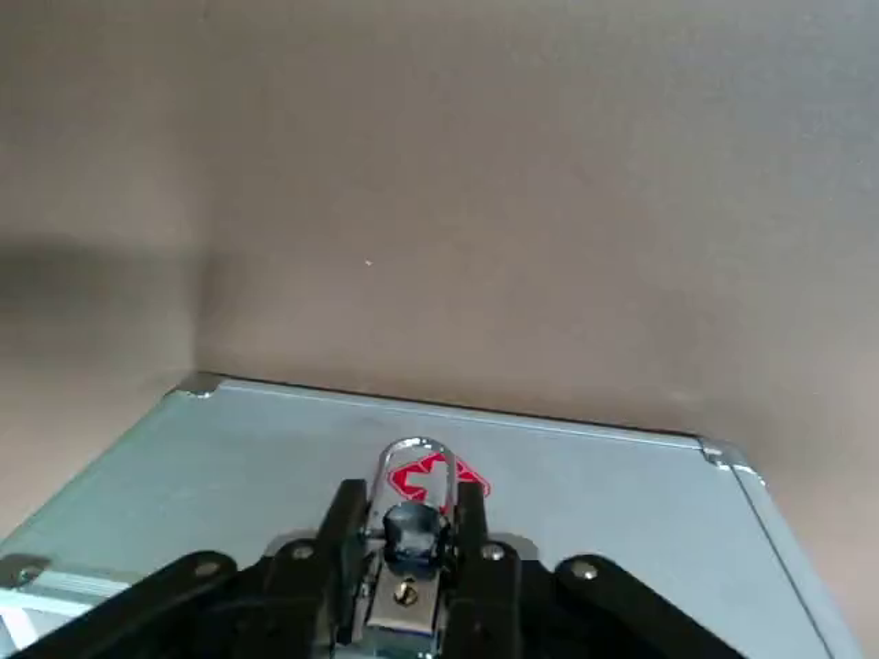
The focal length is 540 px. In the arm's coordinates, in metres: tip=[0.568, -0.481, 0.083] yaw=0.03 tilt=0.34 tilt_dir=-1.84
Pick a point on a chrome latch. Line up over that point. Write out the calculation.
Chrome latch: at (405, 593)
Going straight down, the gripper lands at: (413, 509)
Error right in the image ~ 0.003 m
Error up in the image ~ 0.004 m
Image right, in the arm's axes = (cos(yaw), sin(yaw)) = (cos(0.03), sin(0.03)) = (1.000, 0.030)
Image up, in the arm's axes = (-sin(yaw), cos(yaw)) = (-0.030, 1.000)
Move = error right * image right + error up * image up = 0.003 * (1.000, 0.030) + 0.004 * (-0.030, 1.000) = (0.003, 0.004) m
Goal = tip + move = (0.568, -0.481) + (0.003, 0.004) = (0.571, -0.477) m
Length of the move = sqrt(0.003**2 + 0.004**2) = 0.005 m
Lined up before moving (within 0.02 m)? 0.005 < 0.02, so yes
